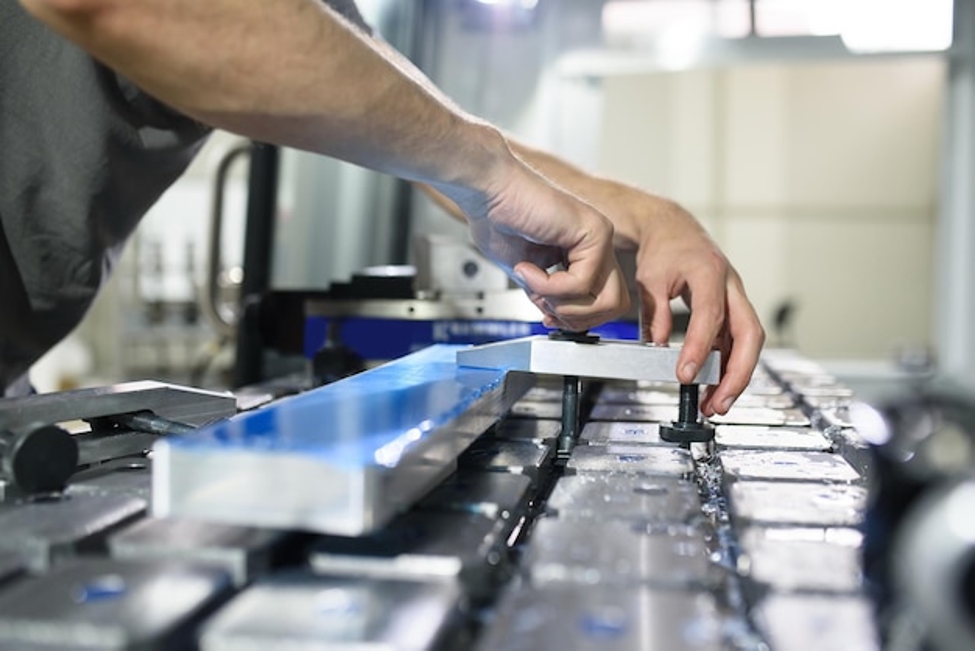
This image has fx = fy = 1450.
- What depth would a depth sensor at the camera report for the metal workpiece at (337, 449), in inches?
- ~35.4 in
